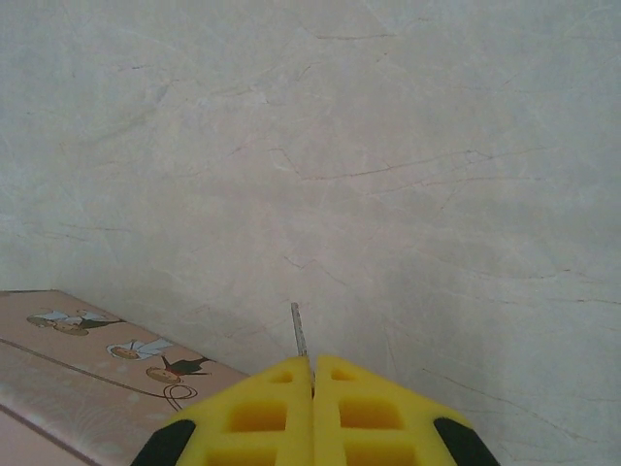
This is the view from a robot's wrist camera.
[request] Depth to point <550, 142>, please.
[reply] approximately 5.8 in
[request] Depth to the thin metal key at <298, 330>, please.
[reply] approximately 6.4 in
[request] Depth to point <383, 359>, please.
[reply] approximately 6.1 in
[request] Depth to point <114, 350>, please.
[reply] approximately 5.9 in
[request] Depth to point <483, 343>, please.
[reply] approximately 5.7 in
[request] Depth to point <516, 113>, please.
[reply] approximately 6.0 in
